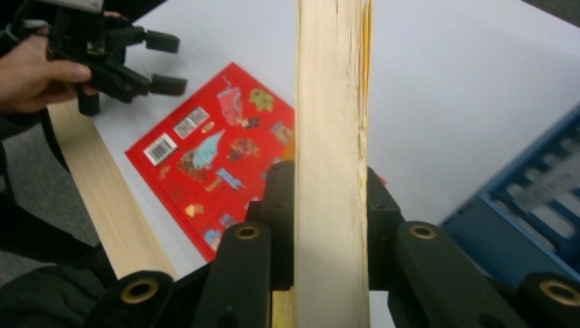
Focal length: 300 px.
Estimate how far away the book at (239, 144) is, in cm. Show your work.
True size ≈ 17.3 cm
Edge pixels: (167, 206), (287, 105)
Apparent size = √((287 - 167)² + (206 - 105)²) = 157 px
Depth = focal length × true size / apparent size = 300 × 17.3 / 157 = 33.1 cm
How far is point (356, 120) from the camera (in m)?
0.07
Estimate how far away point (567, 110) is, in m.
0.29
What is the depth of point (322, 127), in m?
0.07
